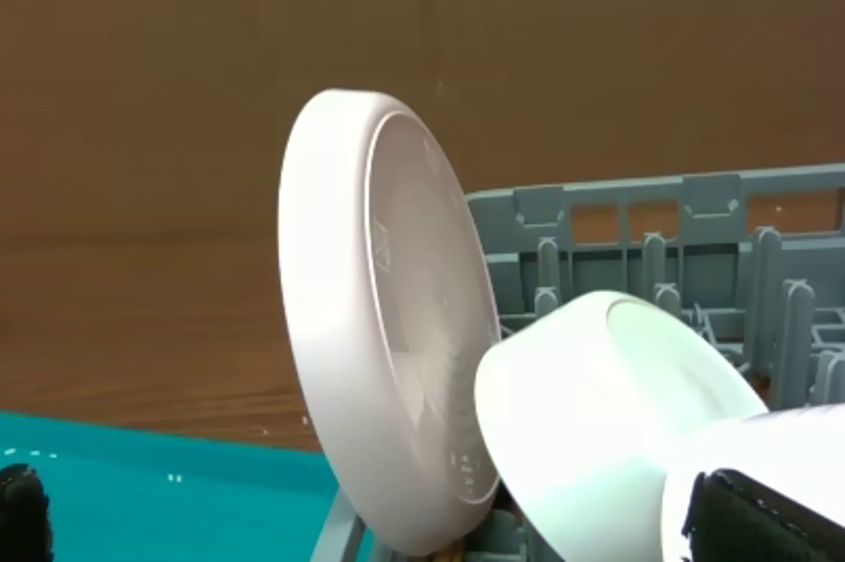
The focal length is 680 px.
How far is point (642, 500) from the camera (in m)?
0.196
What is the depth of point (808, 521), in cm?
7.4
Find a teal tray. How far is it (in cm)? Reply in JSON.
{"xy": [187, 516], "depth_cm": 35.3}
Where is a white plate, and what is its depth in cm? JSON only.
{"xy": [386, 288], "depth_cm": 21.1}
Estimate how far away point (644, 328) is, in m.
0.242
